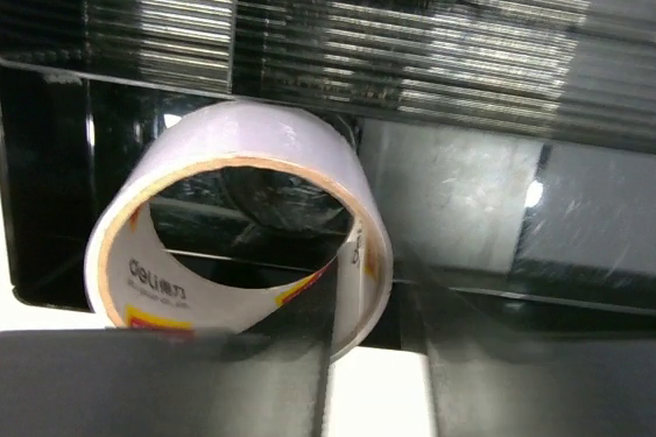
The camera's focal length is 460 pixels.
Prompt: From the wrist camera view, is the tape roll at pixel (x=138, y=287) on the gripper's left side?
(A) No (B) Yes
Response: (B) Yes

